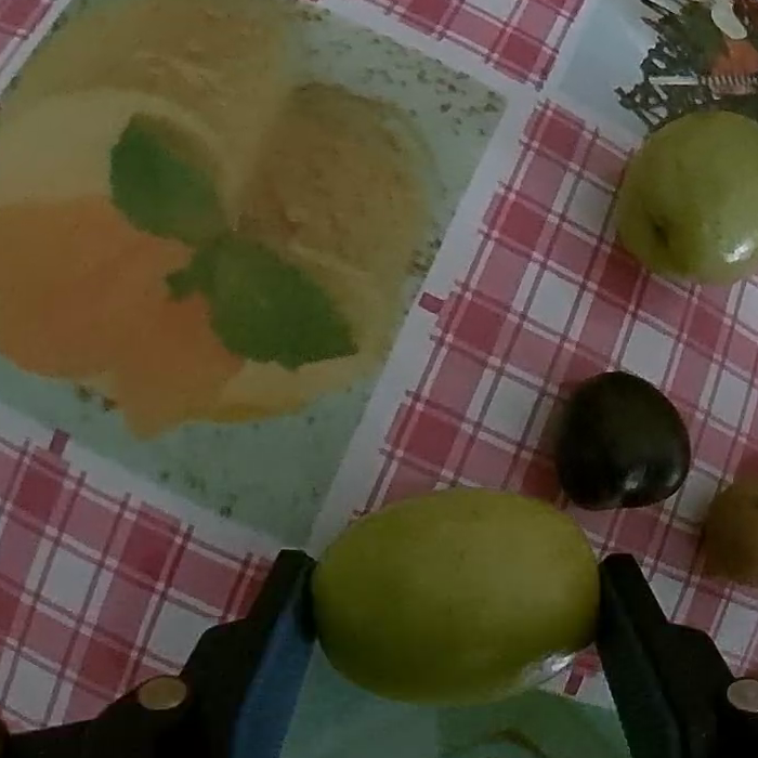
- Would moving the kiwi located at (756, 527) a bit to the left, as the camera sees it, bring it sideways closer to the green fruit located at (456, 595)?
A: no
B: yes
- B: yes
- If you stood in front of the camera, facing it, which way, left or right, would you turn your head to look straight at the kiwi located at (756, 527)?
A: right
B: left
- B: left
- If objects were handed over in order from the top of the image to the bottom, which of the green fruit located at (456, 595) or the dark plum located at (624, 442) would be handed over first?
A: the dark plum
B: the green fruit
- A: the dark plum
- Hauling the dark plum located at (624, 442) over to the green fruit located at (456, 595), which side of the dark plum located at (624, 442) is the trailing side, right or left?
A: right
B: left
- A: right
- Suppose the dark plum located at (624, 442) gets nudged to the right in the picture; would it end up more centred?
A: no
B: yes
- A: no
